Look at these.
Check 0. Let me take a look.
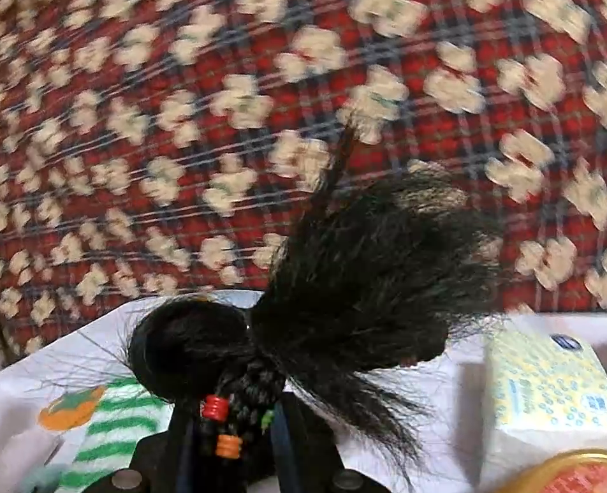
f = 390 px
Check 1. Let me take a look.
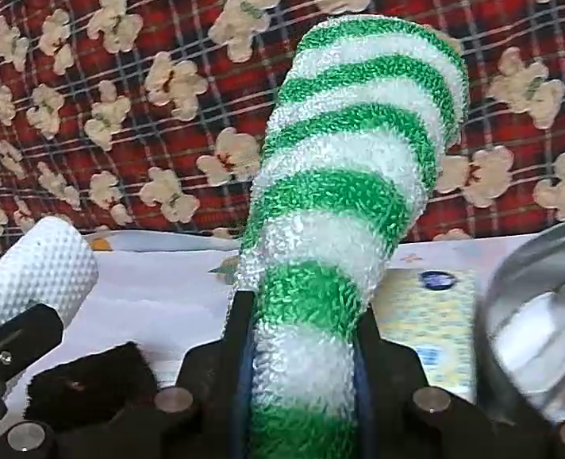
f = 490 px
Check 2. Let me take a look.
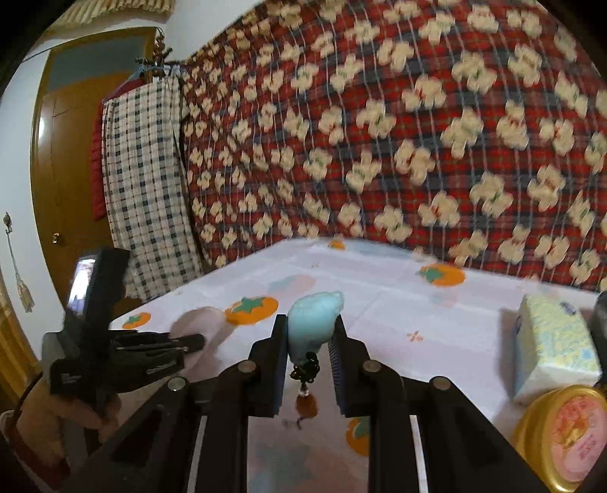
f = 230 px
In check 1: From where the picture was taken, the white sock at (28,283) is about 18.5 cm away.
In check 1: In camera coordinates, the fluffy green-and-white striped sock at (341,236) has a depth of 11.1 cm.
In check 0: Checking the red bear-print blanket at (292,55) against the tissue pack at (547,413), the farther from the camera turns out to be the red bear-print blanket.
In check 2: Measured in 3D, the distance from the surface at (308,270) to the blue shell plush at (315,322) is 35.3 cm.
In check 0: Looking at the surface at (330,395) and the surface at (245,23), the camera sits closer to the surface at (330,395).
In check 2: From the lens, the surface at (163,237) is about 84.5 cm away.
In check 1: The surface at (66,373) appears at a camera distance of 32.2 cm.
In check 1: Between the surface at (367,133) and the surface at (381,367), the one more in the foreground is the surface at (381,367).
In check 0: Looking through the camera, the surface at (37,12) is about 54.3 cm away.
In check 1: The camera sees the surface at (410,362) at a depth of 9.3 cm.
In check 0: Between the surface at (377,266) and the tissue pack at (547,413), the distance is 16.6 cm.
